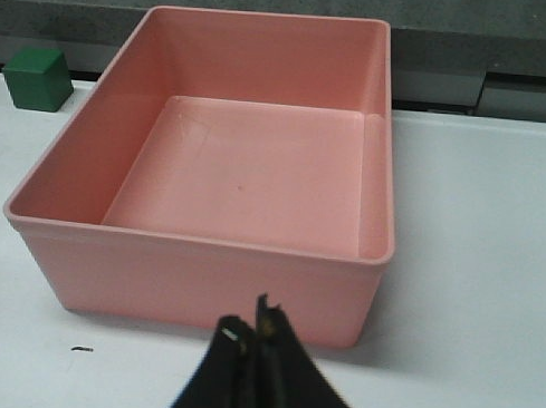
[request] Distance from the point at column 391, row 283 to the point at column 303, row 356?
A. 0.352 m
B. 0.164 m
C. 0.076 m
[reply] A.
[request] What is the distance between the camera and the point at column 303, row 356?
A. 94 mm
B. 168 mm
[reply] A.
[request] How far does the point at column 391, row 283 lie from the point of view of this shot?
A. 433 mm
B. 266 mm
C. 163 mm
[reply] A.
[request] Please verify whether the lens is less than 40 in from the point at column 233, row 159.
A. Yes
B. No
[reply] A.
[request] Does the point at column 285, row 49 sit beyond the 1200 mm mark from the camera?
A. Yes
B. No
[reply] B.
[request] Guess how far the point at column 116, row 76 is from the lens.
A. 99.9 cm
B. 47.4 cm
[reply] B.
